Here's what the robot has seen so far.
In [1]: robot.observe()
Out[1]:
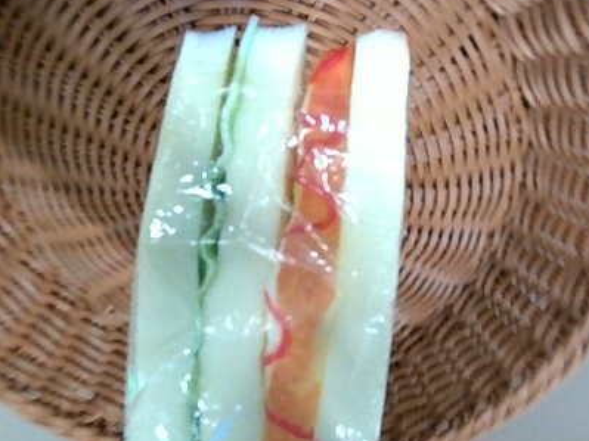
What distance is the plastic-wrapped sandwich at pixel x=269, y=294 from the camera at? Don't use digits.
eleven centimetres

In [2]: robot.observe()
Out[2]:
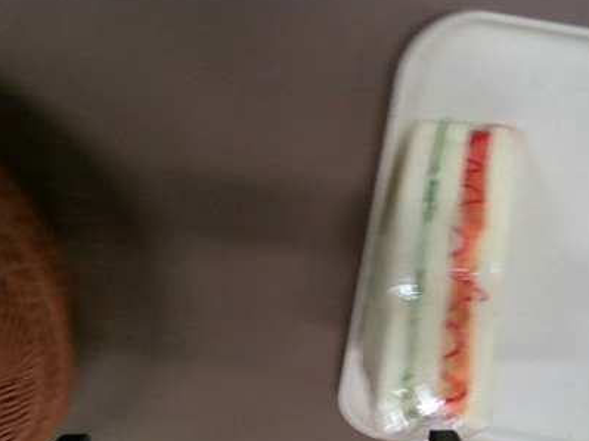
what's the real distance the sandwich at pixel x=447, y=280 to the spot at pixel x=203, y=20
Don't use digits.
seventeen centimetres

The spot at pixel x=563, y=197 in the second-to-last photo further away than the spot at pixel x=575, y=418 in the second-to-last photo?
no

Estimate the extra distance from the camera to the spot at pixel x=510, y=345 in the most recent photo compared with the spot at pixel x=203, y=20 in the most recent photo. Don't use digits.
four centimetres

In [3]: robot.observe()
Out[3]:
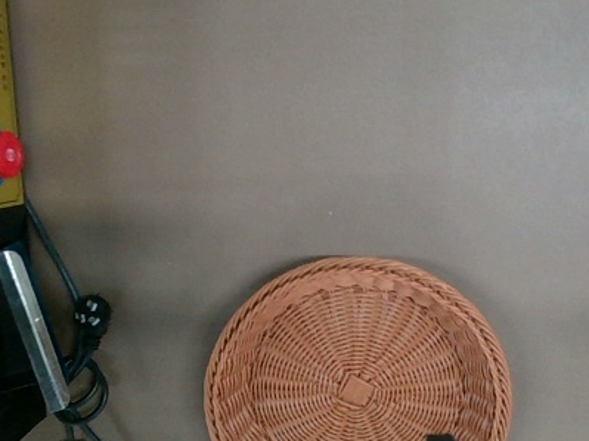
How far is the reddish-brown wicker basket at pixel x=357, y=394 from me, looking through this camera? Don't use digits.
fifty-seven centimetres

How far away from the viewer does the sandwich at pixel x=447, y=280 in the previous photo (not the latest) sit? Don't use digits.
twenty-five centimetres

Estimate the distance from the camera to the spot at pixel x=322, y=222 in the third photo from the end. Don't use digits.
eleven centimetres

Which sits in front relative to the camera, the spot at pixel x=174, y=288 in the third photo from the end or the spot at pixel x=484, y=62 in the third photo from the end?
the spot at pixel x=174, y=288 in the third photo from the end

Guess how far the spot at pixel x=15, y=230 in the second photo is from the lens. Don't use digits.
twenty-nine centimetres

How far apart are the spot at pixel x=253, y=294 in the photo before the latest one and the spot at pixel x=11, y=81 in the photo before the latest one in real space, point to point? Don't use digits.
eighteen centimetres

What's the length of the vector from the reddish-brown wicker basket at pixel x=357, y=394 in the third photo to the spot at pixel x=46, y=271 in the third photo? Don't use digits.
thirty-four centimetres

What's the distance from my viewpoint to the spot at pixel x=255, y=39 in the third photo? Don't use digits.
fifty-five centimetres

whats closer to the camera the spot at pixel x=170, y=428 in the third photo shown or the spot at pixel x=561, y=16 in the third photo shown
the spot at pixel x=561, y=16 in the third photo shown

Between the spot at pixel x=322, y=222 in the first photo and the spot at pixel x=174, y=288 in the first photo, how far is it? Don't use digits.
three centimetres

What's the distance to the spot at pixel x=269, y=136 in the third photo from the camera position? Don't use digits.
fifty-six centimetres

